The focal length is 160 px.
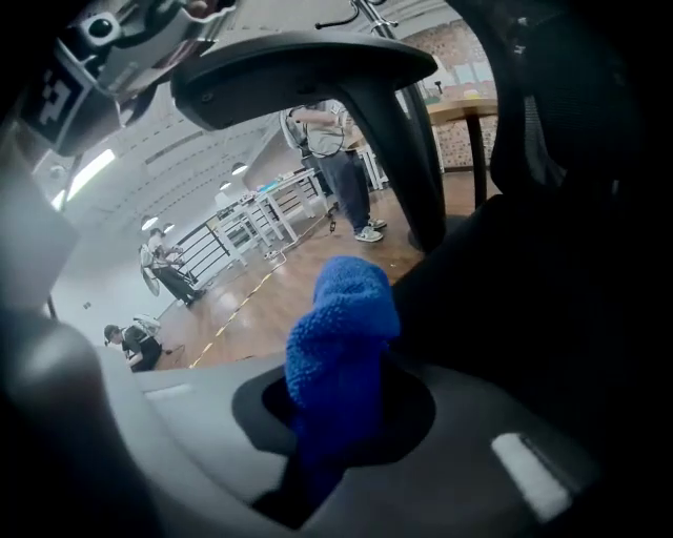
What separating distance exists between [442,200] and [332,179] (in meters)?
0.86

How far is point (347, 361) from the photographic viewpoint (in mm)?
66

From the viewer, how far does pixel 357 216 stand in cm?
125.0

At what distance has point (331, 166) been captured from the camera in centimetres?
98.8

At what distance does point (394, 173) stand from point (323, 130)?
1.07 m

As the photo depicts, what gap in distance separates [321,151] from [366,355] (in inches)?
47.59

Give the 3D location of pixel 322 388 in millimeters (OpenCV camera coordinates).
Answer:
(-8, 55, 62)

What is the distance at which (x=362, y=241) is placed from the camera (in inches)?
53.89

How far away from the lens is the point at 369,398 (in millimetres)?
66

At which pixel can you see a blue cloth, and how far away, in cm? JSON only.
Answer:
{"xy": [343, 336], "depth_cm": 6.5}

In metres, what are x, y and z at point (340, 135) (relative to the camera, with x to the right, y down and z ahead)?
(0.004, -0.854, 0.853)

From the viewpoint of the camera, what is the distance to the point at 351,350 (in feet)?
0.22

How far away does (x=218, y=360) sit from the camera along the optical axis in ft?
3.10

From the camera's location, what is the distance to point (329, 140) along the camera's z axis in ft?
2.89
